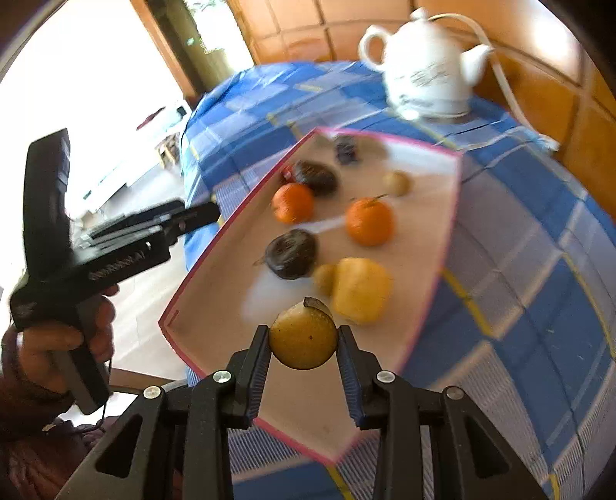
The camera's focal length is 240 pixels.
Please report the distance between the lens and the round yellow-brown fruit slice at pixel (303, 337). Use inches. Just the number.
4.1
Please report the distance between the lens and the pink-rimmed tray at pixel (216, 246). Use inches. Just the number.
8.6
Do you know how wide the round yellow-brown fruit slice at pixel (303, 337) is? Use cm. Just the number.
3.3
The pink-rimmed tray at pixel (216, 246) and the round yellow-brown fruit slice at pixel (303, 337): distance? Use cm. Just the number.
15.2
